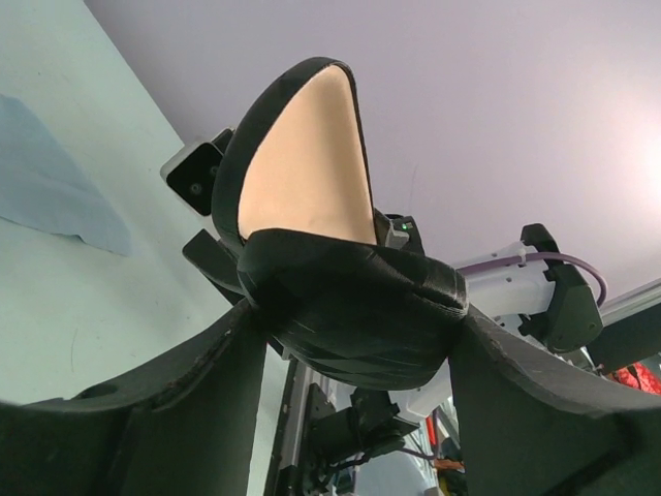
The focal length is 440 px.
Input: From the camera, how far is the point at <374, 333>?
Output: 4.4 in
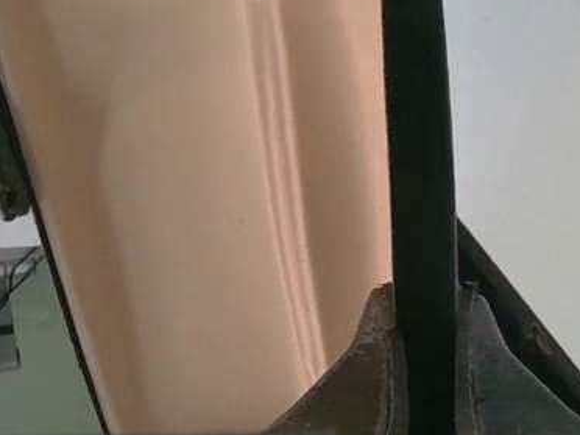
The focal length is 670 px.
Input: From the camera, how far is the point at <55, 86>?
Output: 6.1 in
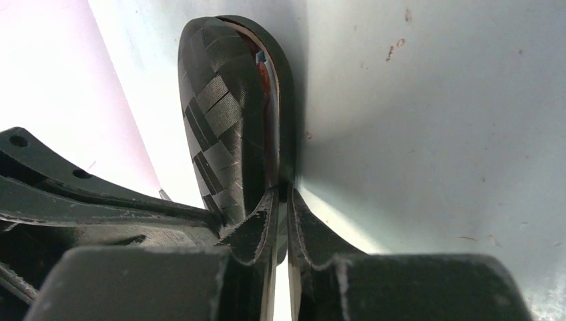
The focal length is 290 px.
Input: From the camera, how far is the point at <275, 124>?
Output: 5.2 in
